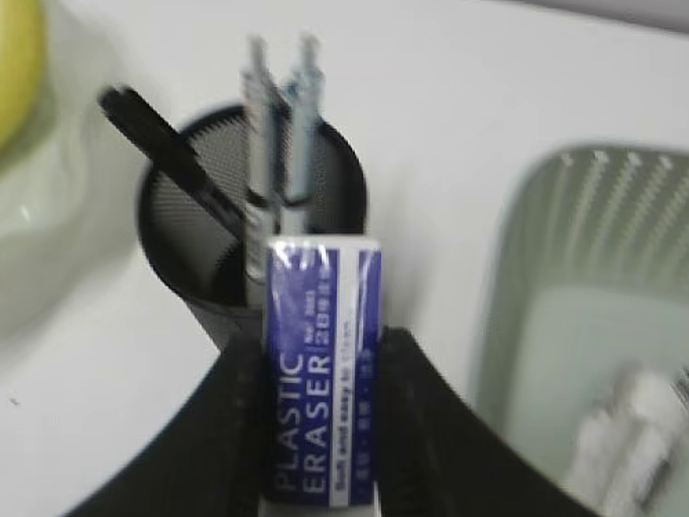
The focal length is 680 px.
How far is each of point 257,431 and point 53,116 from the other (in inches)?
12.62

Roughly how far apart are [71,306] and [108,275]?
22 mm

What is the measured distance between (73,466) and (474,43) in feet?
0.969

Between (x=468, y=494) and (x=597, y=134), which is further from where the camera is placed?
(x=597, y=134)

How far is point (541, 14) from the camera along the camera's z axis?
38.7cm

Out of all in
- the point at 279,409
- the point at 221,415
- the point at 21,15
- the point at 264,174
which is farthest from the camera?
the point at 21,15

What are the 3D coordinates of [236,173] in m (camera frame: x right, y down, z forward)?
(-0.044, -0.035, 0.277)

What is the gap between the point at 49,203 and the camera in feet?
1.097

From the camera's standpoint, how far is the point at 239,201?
29.0 cm

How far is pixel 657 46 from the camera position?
37.3 cm

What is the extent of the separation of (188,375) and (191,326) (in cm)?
2.2

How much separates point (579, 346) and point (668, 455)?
5.4 cm

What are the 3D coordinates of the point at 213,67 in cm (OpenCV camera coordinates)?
(-7.5, -11.0, 38.6)

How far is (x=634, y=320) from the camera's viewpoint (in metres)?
0.303

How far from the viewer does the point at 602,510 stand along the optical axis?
271 millimetres

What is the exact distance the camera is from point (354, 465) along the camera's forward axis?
11.2cm

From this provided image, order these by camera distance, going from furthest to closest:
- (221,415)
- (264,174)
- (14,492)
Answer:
1. (14,492)
2. (264,174)
3. (221,415)

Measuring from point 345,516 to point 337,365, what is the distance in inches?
0.96

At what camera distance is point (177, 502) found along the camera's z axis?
2.78 inches

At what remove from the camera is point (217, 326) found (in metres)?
0.251

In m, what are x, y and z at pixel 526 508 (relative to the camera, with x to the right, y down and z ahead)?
(0.019, 0.025, 0.071)

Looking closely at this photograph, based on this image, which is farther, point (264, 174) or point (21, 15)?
point (21, 15)

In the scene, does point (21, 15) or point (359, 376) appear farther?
point (21, 15)
